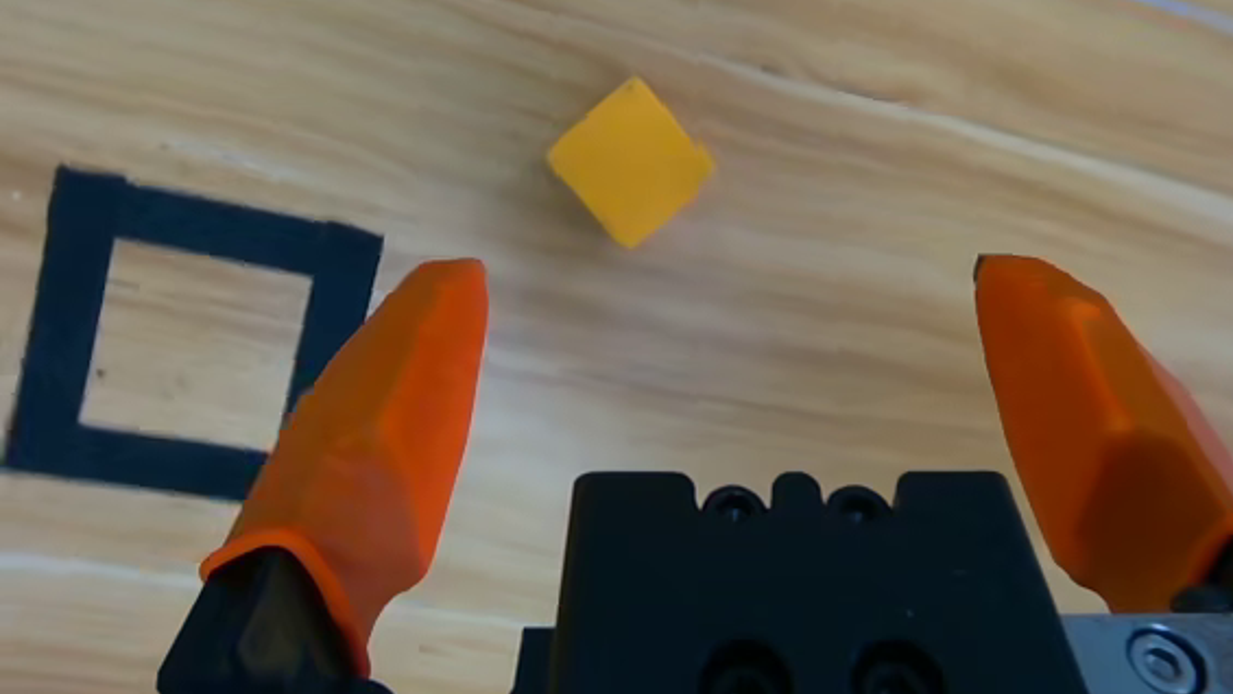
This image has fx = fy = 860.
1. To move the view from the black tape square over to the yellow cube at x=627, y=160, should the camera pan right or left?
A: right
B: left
A
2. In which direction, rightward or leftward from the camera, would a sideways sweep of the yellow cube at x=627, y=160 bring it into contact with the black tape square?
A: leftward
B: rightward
A
